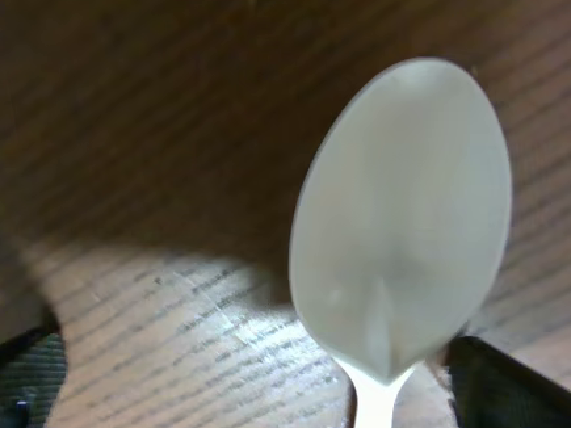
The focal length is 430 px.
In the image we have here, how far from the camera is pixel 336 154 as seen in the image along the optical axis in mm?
79

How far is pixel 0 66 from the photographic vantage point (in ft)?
0.229

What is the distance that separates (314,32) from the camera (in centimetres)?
7.2

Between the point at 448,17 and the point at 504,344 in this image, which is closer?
the point at 448,17

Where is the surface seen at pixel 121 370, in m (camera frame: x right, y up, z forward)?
(-0.039, -0.037, 0.097)

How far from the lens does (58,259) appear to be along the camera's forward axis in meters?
0.085

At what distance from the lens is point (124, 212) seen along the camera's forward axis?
3.22 inches

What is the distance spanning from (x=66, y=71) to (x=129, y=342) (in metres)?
0.059

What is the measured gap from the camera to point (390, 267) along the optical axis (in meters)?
0.089

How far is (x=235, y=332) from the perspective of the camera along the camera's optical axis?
0.311ft

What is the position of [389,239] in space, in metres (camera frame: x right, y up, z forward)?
(0.020, -0.005, 0.086)

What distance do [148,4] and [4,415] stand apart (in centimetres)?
7.7

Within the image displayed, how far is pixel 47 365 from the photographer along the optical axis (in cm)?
8.8

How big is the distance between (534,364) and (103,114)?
0.358 feet

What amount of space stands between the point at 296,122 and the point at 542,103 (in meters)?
0.044

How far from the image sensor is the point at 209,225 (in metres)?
0.084

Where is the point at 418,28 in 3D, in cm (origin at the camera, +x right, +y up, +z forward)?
(2.2, 3.1, 7.3)

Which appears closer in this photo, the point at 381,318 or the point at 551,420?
the point at 551,420

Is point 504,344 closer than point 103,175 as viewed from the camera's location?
No

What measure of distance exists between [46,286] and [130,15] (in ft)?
0.191

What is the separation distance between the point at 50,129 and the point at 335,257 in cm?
6.0
